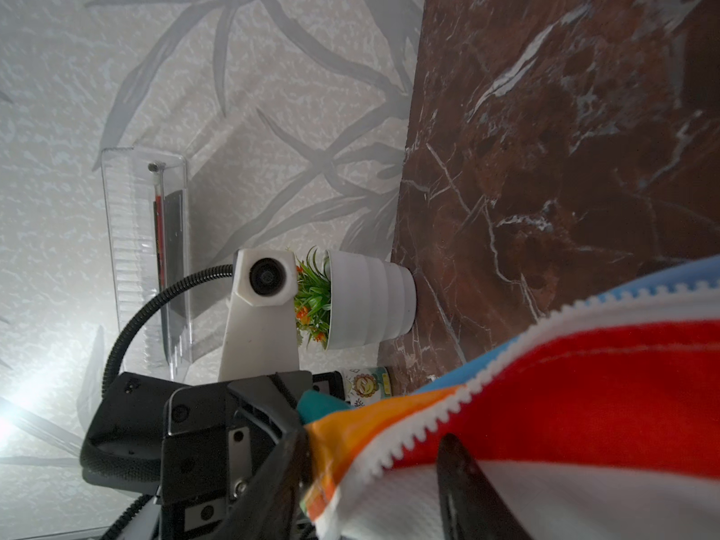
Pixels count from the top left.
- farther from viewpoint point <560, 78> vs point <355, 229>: Point <355, 229>
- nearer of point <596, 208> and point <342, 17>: Point <596, 208>
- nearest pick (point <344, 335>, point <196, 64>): Point <344, 335>
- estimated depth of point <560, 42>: 196 mm
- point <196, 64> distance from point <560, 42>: 450 mm
